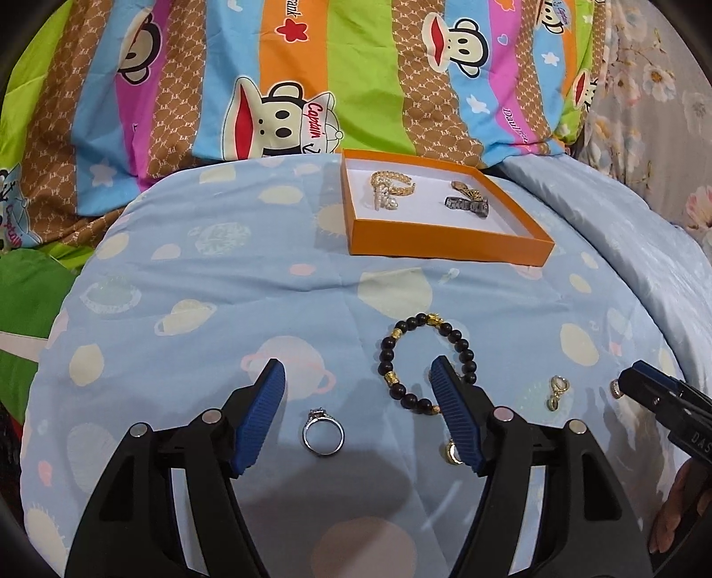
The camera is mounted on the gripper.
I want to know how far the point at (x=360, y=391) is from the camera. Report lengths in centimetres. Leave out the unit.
13.6
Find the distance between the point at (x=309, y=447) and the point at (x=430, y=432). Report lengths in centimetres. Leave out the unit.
6.0
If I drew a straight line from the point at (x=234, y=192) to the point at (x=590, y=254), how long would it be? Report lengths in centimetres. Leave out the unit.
48.3
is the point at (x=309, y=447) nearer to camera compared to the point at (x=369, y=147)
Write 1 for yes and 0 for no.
1
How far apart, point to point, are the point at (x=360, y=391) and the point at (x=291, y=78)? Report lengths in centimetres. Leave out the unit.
50.5
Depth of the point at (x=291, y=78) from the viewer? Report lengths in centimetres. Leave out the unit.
37.2
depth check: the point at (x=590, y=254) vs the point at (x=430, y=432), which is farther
point at (x=590, y=254)
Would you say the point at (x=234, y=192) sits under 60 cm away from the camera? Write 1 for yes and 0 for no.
1
